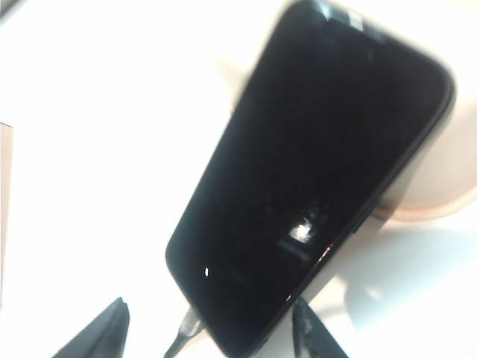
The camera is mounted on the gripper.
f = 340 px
[INFO] the phone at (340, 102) camera distance (meters): 0.127
[INFO] wrist image vertical delta from the gripper's centerline to the phone (meters): up: 0.039
